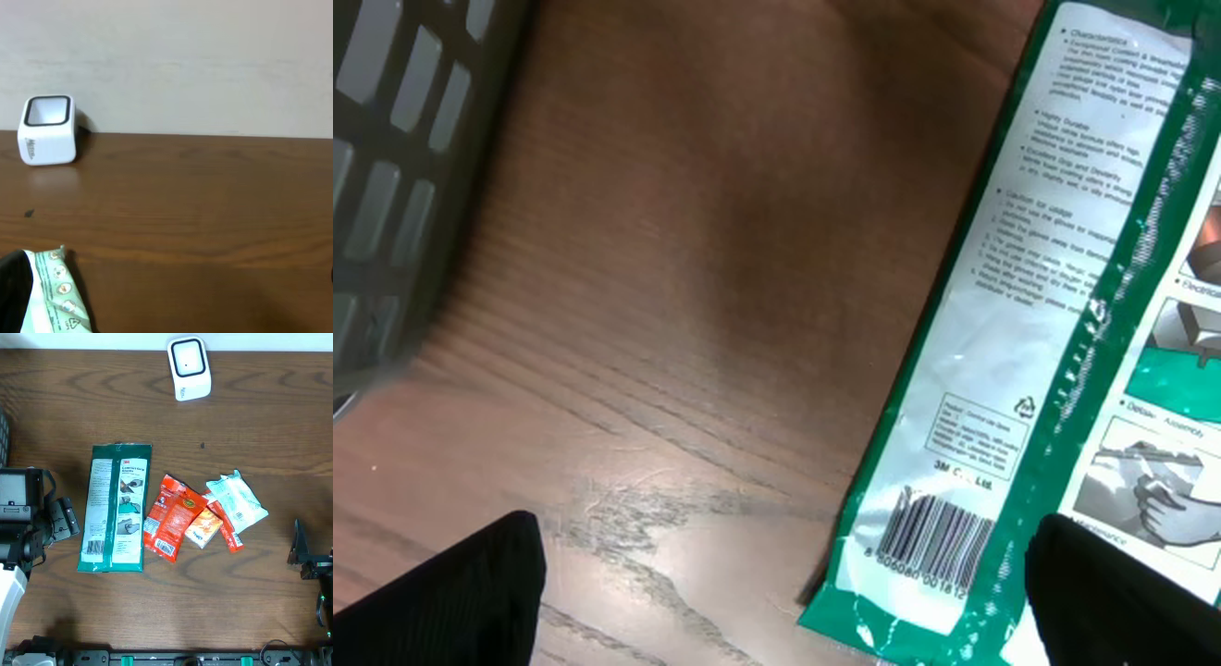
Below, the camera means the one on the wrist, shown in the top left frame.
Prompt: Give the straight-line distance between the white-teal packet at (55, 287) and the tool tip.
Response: about 8.3 in

